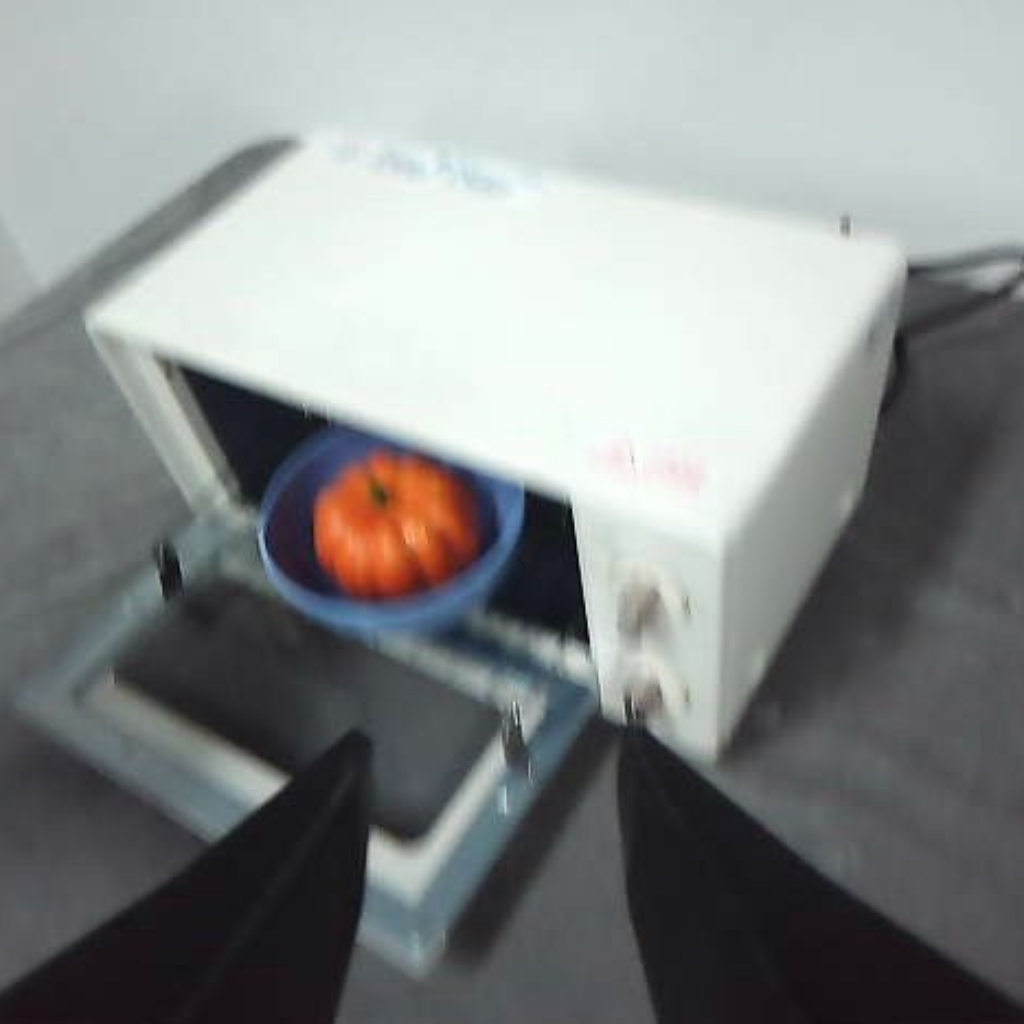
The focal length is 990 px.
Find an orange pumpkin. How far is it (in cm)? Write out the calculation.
Location: (395, 516)
Opposite edges: (314, 524), (476, 524)
Apparent size = 476 - 314 = 162 px
Physical size ≈ 8.0 cm
Distance = focal length × physical size / apparent size = 990 × 8.0 / 162 = 48.9 cm
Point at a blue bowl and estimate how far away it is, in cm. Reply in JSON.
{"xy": [299, 575], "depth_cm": 48.7}
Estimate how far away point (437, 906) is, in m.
0.450
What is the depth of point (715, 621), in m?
0.392
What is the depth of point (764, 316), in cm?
43.0
